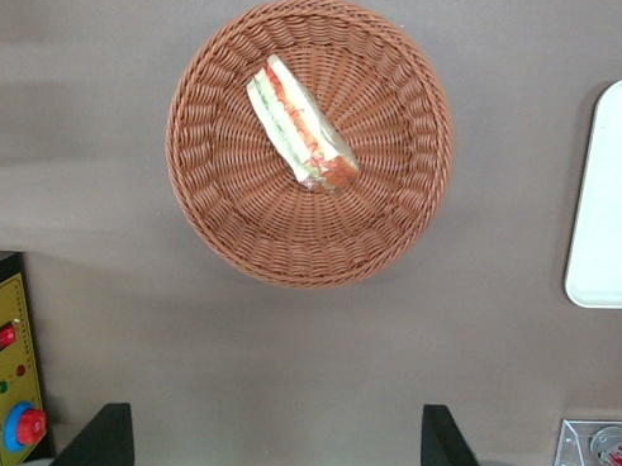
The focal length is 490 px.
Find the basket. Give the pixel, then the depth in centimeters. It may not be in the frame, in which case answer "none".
<226, 217>, 56 cm
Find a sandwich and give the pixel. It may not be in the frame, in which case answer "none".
<302, 129>
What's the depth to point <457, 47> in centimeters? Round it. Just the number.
53
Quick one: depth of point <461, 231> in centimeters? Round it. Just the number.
58
